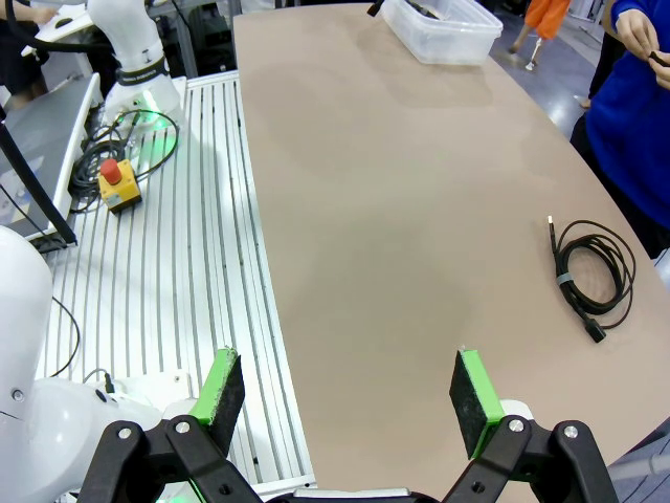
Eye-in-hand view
I want to know how far the spot at pixel [209, 139] is from the camera. [centimeters]

Maybe 79.8 cm.

Kindly provide the distance between the spot at pixel [309, 118] and the spot at pixel [209, 139]. [centimeters]

roughly 30.8 cm

Measure how far the spot at pixel [71, 349] and the spot at pixel [511, 313] are from each other. [centimeters]

It comes to 68.2 cm.

Would the spot at pixel [71, 349] be more than 20 cm from the camera in this shot? Write 1 for yes and 0 for no.

1

So is the spot at pixel [511, 313] further from the camera than 33 cm, would you say? Write 1 for yes and 0 for no.

1

